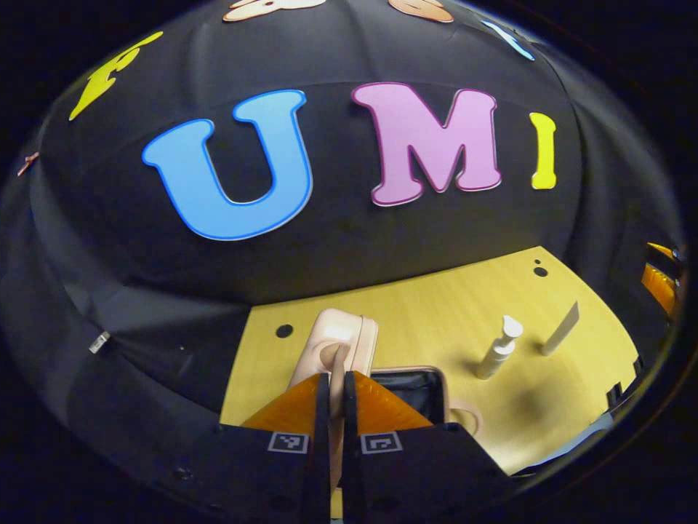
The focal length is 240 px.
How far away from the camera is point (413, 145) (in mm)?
413

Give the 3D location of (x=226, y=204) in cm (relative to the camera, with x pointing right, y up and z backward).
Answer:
(-24.2, 13.0, -41.1)

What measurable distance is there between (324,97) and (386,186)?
0.244m

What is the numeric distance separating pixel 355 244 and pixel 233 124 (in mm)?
408

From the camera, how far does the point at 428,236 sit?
23.07 inches

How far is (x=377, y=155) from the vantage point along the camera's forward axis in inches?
16.46

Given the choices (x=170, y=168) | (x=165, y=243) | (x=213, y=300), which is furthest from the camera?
(x=213, y=300)

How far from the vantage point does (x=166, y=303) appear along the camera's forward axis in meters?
0.574

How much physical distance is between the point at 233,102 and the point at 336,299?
24.76 inches

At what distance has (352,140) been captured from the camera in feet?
1.284

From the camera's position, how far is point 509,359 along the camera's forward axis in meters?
0.412

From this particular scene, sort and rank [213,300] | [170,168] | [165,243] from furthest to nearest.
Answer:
[213,300] > [165,243] > [170,168]

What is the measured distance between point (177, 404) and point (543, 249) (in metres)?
1.475

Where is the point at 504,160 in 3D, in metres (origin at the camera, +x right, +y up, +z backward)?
(0.399, 0.295, -0.446)

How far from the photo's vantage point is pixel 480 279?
0.658 metres

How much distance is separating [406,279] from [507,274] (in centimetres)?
35.2

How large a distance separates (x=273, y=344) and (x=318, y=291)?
0.704 feet

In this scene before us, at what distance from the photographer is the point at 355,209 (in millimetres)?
498

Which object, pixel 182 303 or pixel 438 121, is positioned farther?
pixel 182 303

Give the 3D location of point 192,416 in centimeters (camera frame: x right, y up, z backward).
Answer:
(-49.3, -55.3, -45.1)

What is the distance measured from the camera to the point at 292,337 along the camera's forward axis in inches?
23.21

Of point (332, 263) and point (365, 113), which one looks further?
point (332, 263)

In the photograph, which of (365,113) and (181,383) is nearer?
(365,113)
